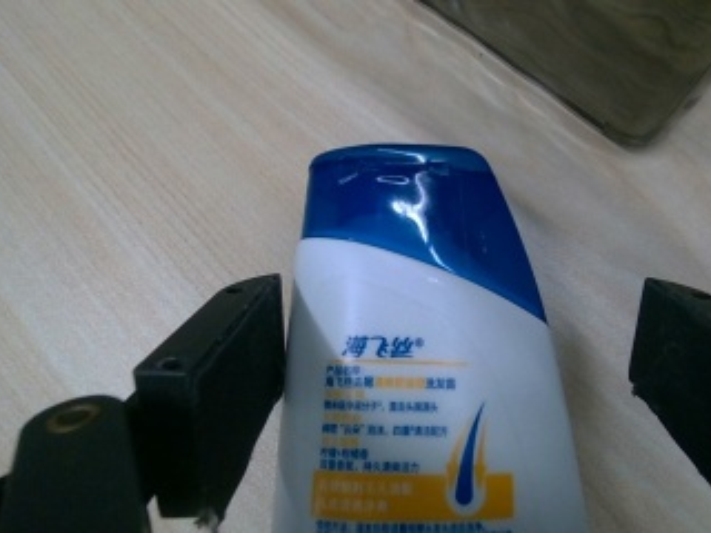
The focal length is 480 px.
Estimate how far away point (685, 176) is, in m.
0.130
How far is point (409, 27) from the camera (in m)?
0.148
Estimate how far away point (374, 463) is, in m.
0.082
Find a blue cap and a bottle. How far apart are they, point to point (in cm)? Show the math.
Blue cap: pixel (412, 205), depth: about 9.5 cm
Bottle: pixel (429, 367), depth: about 8.6 cm
Offset in the image plane: about 3.0 cm
Depth offset = 9.5 - 8.6 = 0.9 cm
Straight-line distance = sqrt(offset in the image plane^2 + depth offset^2) = sqrt(3.0^2 + 0.9^2) = 3.1 cm
